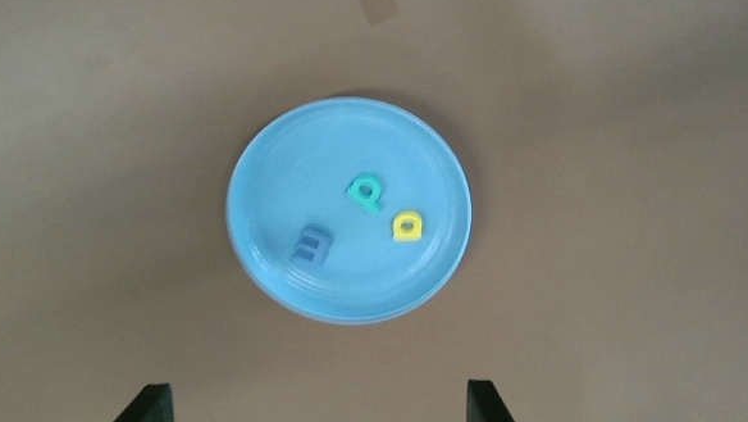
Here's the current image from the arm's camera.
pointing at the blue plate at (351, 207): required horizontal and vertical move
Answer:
0.8cm to the right, then 3.6cm up
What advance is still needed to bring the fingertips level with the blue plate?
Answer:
25.9cm
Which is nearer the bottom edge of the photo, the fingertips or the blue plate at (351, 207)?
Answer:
the fingertips
